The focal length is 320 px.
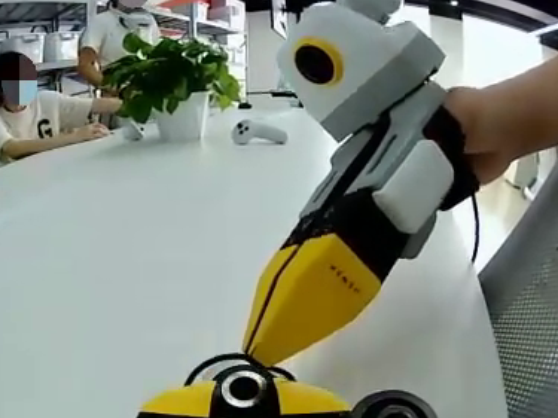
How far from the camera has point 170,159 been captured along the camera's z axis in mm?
590

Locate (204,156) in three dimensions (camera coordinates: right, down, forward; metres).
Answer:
(-0.144, -0.104, 0.600)

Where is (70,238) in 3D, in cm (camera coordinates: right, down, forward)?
(-21.9, 2.7, 27.8)

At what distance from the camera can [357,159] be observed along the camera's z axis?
5.97 inches

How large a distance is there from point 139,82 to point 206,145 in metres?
0.238

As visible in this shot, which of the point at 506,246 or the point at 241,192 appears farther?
the point at 241,192

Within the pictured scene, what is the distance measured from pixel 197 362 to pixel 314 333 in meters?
0.087

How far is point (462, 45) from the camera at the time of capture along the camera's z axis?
170.61 inches

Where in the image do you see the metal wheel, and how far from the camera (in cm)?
(244, 391), 11.9 cm

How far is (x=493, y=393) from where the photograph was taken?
12.2 cm

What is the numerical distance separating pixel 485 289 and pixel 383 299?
0.354 ft

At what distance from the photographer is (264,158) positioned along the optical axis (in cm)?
57.9

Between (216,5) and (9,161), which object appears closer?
(9,161)

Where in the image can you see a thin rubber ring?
(234, 363)

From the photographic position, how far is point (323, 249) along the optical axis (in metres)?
0.097

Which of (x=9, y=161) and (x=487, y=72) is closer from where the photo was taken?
(x=9, y=161)

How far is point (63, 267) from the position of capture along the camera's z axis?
0.750ft

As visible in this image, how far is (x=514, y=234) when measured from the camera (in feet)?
0.718

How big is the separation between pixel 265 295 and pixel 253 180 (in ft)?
1.143
